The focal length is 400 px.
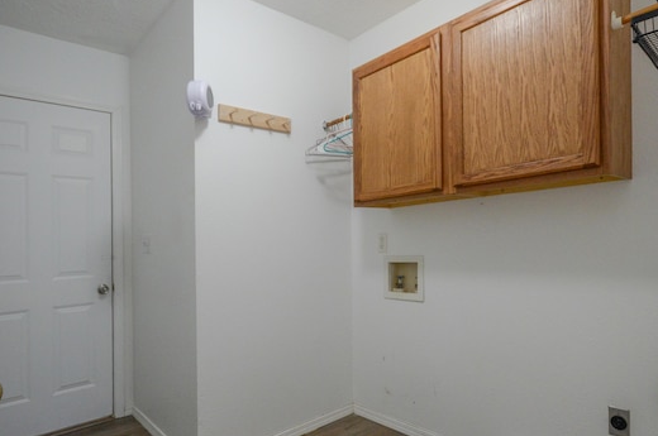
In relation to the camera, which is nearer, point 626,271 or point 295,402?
point 626,271

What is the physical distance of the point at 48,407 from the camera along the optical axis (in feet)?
8.59

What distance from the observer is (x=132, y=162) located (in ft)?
9.56

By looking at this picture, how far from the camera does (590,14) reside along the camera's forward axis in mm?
1368

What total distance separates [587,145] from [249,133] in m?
1.65

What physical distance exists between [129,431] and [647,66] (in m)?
3.36

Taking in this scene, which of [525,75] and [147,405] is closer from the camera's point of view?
[525,75]

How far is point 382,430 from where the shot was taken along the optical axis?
242 centimetres

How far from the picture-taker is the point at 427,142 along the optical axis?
1.89m

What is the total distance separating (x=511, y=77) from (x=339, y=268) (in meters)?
1.58

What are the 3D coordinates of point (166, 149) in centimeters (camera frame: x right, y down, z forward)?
(-96, -40, 241)

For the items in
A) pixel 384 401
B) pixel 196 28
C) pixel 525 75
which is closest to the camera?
pixel 525 75

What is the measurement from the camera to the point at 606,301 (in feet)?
5.25

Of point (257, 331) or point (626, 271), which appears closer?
point (626, 271)

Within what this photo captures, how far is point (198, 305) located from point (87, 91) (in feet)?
5.96

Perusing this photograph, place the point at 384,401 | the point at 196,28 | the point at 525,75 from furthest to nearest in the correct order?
the point at 384,401 → the point at 196,28 → the point at 525,75

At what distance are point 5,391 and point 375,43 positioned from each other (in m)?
3.15

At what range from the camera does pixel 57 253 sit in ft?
8.83

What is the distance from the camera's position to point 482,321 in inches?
79.5

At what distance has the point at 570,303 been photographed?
1.70 meters

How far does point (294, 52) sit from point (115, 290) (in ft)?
6.71

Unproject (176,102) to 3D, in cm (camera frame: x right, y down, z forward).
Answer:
(-86, -65, 230)

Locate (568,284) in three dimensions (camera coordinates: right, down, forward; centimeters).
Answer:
(105, 29, 171)
